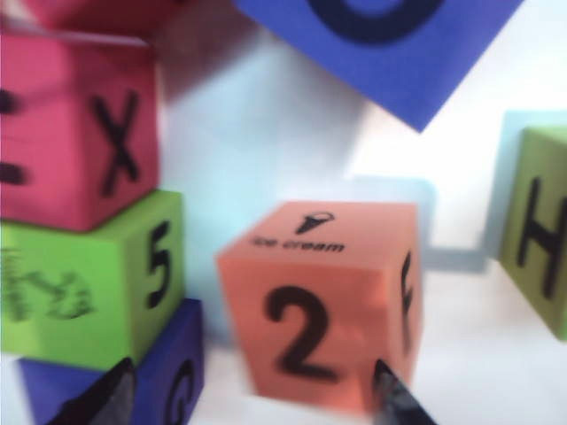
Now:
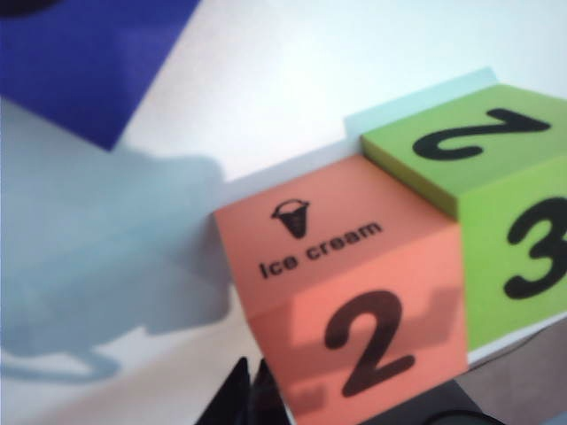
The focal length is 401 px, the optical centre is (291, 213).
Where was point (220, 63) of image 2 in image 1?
[472, 86]
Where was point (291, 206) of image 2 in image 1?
moved
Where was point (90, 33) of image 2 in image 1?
[432, 54]
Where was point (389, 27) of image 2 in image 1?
out of view
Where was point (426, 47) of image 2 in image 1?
out of view
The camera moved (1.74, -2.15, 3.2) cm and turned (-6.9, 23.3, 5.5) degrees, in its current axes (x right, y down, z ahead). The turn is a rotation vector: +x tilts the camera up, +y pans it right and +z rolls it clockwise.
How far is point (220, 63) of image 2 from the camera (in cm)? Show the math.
In image 1: (472, 86)
Lens distortion: small
Corrected for the turn = (472, 86) rotated by (6.9, -23.3, -5.5) degrees = (288, 35)
Parallax in x = 288 - 220 = 68 px
Pixels from centre = 288 - 291 = -3 px
Depth = (focal length · move right - pixels from centre · move ahead) / parallax = (401 · 1.74 - (-3) · 3.2) / 68 = (697.74 - (-9.6)) / 68 = 707.34 / 68 = 10.4 cm
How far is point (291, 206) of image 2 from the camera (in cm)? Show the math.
In image 1: it moved, so can't triangulate
Depth by eye ≈ 11.2 cm
